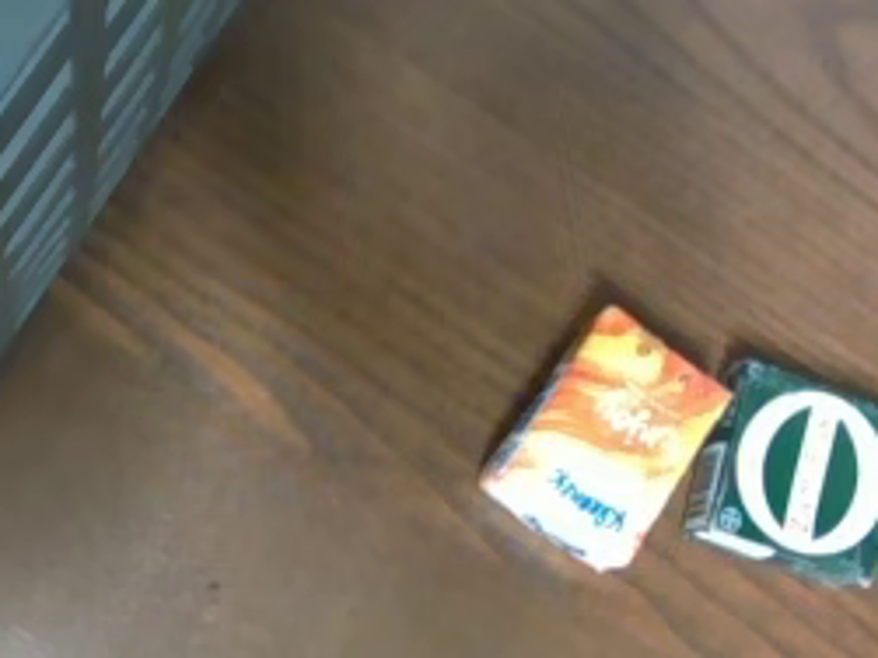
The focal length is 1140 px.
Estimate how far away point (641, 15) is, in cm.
42.8
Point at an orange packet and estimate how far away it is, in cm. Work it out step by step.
Pixel: (592, 460)
Edge pixels: (543, 535), (675, 354)
Apparent span = sqrt((675 - 543)**2 + (535 - 354)**2) = 224 px
Real span ~ 7.6 cm
Distance from the camera = focal length * real span / apparent span = 1140 * 7.6 / 224 = 38.7 cm
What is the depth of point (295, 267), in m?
0.393
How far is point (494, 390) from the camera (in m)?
0.399
